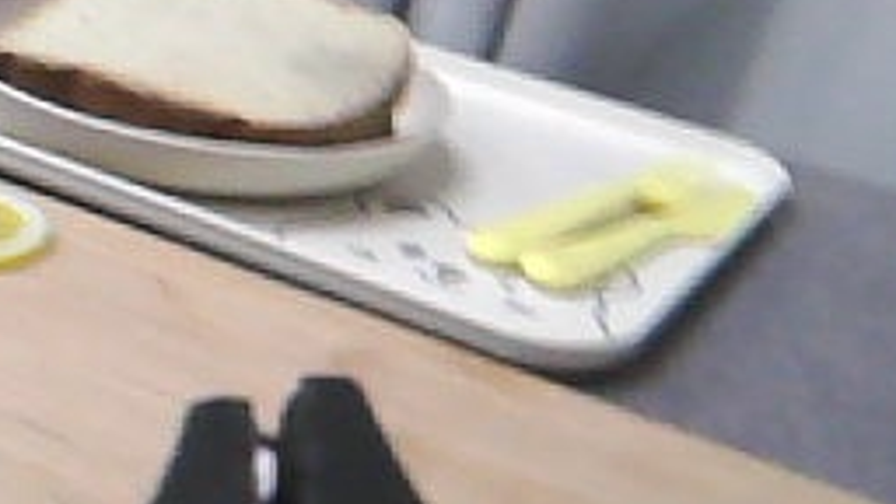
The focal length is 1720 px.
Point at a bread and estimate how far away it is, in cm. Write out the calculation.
Location: (180, 43)
Edge pixels: (38, 7), (398, 100)
Apparent size = √((398 - 38)² + (100 - 7)²) = 372 px
Physical size ≈ 13.8 cm
Depth = focal length × physical size / apparent size = 1720 × 13.8 / 372 = 63.8 cm
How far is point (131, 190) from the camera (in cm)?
56.6
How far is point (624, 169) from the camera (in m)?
0.698
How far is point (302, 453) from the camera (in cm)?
10.1
